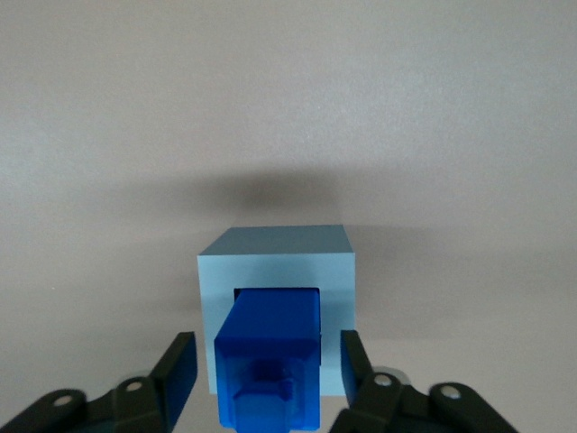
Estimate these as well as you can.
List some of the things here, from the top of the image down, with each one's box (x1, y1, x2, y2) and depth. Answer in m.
- light blue box: [197, 226, 355, 395]; 0.198 m
- blue plastic block: [215, 289, 320, 433]; 0.142 m

